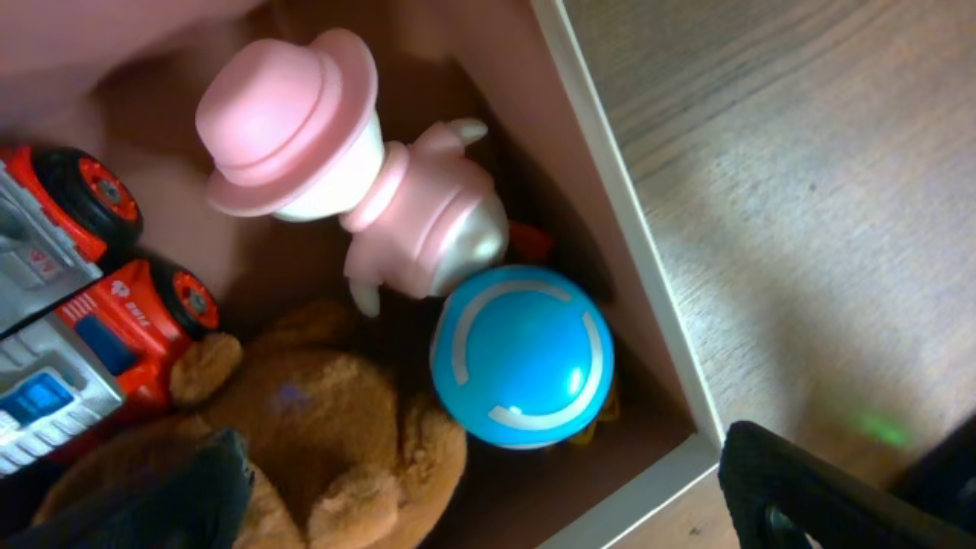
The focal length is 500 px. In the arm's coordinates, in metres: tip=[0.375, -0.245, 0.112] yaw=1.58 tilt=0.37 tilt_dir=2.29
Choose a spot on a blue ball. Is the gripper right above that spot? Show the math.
Blue ball: at (523, 343)
Where the gripper would land: (432, 347)
Gap right in the picture ≈ 0.023 m
Gap up in the picture ≈ 0.005 m
Picture right, in the arm's axes = (cos(yaw), sin(yaw)) = (cos(1.58), sin(1.58)) = (-0.009, 1.000)
Picture up, in the arm's axes = (-sin(yaw), cos(yaw)) = (-1.000, -0.009)
Move = gap right * picture right + gap up * picture up = 0.023 * (-0.009, 1.000) + 0.005 * (-1.000, -0.009) = (-0.005, 0.023) m
Target = tip + move = (0.375, -0.245) + (-0.005, 0.023) = (0.370, -0.222) m
Length of the move = sqrt((-0.005)^2 + 0.023^2) = 0.024 m
Lined up (within 0.02 m)? 0.024 >= 0.02, so no
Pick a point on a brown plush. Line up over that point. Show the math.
Brown plush: at (354, 450)
Where the gripper would land: (432, 347)
Gap right in the picture ≈ -0.024 m
Gap up in the picture ≈ -0.026 m
Picture right, in the arm's axes = (cos(yaw), sin(yaw)) = (cos(1.58), sin(1.58)) = (-0.009, 1.000)
Picture up, in the arm's axes = (-sin(yaw), cos(yaw)) = (-1.000, -0.009)
Move = gap right * picture right + gap up * picture up = -0.024 * (-0.009, 1.000) + (-0.026) * (-1.000, -0.009) = (0.026, -0.024) m
Target = tip + move = (0.375, -0.245) + (0.026, -0.024) = (0.401, -0.269) m
Length of the move = sqrt(0.026^2 + (-0.024)^2) = 0.035 m
Lined up before the move (within 0.02 m)? 0.035 >= 0.02, so no
